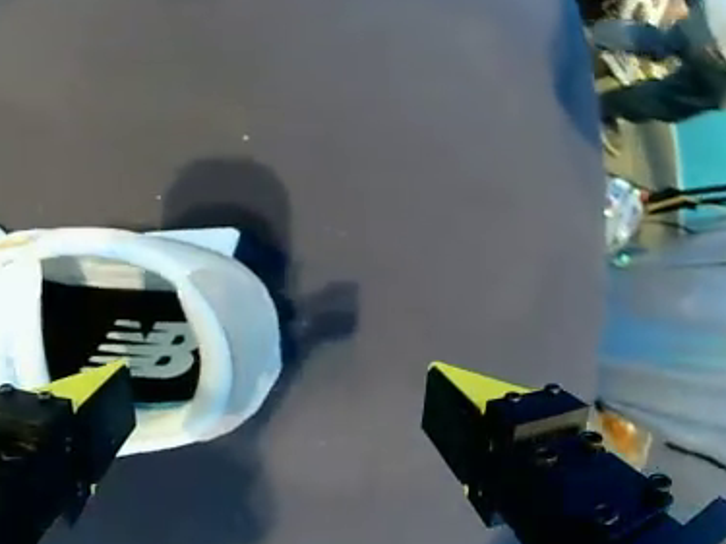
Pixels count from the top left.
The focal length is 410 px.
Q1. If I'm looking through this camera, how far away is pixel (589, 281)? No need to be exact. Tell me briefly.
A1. Roughly 32 cm.

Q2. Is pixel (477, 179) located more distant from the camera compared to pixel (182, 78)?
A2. Yes

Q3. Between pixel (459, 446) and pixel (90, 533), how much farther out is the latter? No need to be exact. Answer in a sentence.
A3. My estimate is 9 cm.

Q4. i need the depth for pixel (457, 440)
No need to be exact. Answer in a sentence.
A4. It's 10 cm away.

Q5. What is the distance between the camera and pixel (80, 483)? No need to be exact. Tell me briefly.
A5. Approximately 6 cm.

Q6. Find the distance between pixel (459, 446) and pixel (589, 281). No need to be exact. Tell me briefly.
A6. roughly 28 cm

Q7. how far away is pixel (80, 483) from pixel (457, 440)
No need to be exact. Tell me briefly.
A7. Roughly 9 cm in a straight line.

